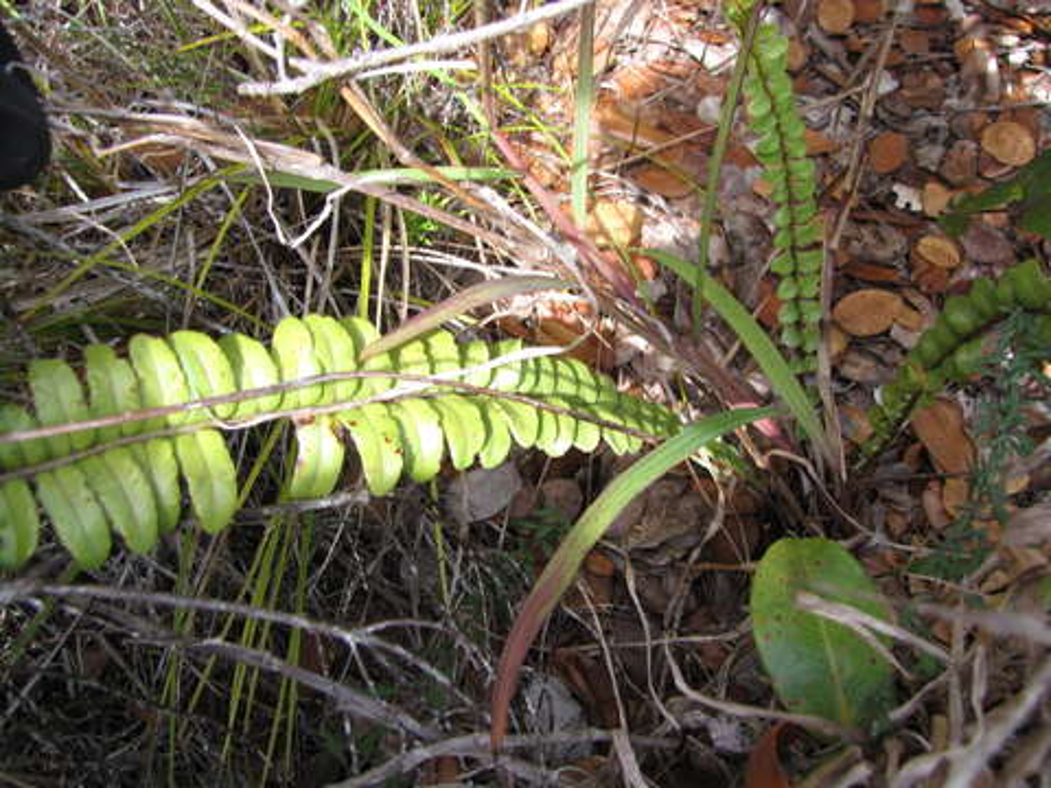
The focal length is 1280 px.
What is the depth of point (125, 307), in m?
0.861
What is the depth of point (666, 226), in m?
0.975
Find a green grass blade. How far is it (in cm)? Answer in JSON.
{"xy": [592, 535], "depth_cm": 70.1}
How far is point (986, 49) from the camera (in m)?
1.015
